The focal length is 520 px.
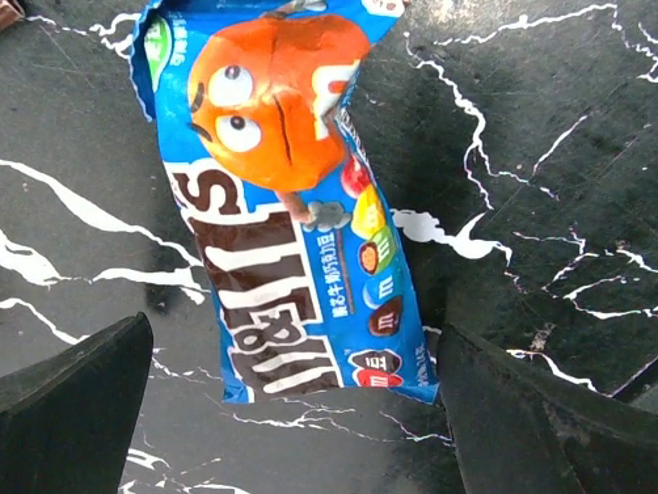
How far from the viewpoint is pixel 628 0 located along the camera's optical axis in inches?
4.31

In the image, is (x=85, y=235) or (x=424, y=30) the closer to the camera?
(x=424, y=30)

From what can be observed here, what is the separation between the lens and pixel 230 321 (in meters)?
0.113

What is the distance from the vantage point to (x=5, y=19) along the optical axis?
10.3 centimetres

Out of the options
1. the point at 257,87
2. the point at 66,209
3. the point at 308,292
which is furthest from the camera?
the point at 66,209

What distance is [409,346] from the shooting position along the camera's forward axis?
124 mm

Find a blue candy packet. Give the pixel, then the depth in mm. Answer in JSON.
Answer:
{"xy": [294, 198], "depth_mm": 94}

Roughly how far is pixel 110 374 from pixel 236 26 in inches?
3.13

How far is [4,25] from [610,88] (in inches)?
5.18

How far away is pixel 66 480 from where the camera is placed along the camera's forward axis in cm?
9.1

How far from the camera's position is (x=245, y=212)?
0.312 ft

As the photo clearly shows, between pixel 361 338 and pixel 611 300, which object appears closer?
pixel 361 338

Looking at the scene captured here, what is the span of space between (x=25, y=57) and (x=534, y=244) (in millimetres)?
133

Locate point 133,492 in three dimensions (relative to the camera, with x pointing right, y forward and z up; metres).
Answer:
(-0.079, 0.198, -0.099)

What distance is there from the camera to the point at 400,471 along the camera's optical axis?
0.191 meters

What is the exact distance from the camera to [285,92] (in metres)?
0.084

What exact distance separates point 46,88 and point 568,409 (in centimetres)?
12.6

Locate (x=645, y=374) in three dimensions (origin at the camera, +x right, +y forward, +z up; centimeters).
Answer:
(10.0, 16.6, -4.0)
